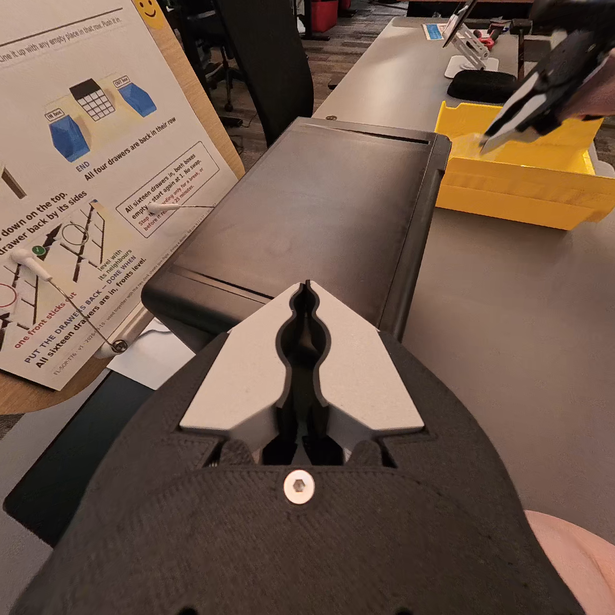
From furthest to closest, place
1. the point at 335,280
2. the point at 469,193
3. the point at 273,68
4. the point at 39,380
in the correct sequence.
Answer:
the point at 273,68 → the point at 469,193 → the point at 39,380 → the point at 335,280

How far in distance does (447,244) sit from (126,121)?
474 mm

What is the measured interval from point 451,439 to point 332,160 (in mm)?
234

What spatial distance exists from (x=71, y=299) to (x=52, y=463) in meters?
0.240

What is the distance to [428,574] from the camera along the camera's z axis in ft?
0.132

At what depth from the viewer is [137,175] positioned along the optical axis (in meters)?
0.238

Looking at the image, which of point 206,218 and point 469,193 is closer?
point 206,218

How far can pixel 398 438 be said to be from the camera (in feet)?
0.205

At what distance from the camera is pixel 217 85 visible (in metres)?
2.589

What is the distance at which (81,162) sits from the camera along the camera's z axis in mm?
204

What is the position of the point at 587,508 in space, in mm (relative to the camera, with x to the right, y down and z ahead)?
(283, 203, 261)

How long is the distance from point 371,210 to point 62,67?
24.9cm

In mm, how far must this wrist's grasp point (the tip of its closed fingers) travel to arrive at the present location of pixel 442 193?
456

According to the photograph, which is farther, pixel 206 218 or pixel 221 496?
pixel 206 218

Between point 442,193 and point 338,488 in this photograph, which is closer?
point 338,488

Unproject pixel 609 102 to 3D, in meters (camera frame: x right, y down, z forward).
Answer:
(0.393, -0.267, 0.335)

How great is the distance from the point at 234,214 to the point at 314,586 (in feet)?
0.666

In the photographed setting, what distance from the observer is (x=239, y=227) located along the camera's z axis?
189 millimetres

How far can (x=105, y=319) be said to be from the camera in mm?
223

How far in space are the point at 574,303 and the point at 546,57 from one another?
1.154ft

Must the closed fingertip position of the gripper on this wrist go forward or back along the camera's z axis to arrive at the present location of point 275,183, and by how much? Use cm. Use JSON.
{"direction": "forward", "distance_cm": 6.3}

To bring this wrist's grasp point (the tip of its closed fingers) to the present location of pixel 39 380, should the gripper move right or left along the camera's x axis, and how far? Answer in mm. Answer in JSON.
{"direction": "left", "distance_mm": 198}

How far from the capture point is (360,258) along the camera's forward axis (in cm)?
16.8

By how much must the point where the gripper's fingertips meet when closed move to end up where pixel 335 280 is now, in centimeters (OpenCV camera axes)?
(1.8, -0.2, 0.7)

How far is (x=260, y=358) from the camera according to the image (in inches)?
3.34

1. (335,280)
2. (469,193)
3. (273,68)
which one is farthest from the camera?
(273,68)

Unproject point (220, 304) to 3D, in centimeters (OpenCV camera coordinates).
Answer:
(-5.2, -0.2, 15.4)
